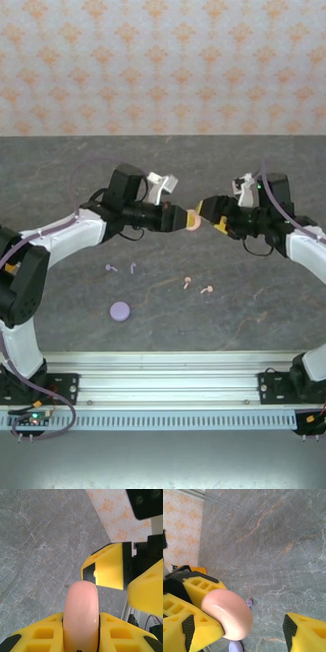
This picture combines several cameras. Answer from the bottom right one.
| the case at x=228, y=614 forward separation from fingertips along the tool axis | 0.3 inches |
